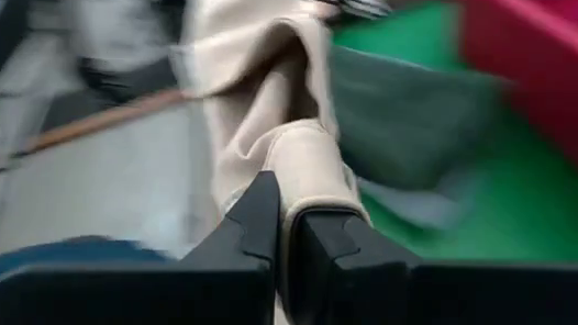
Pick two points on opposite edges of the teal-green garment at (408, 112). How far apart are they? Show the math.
Physical size ≈ 18.8 cm
Endpoints: (394, 187), (417, 66)
Size in pixels = √((417 - 394)² + (187 - 66)²) = 123 px
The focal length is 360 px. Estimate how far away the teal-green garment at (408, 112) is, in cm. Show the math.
Depth = focal length · physical size / size in pixels = 360 · 18.8 / 123 = 55.0 cm
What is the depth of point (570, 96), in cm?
45.6
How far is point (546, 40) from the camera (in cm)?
44.3
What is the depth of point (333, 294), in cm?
6.5
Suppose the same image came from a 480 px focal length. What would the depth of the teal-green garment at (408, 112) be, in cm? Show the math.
Depth = focal length · physical size / size in pixels = 480 · 18.8 / 123 = 73.4 cm
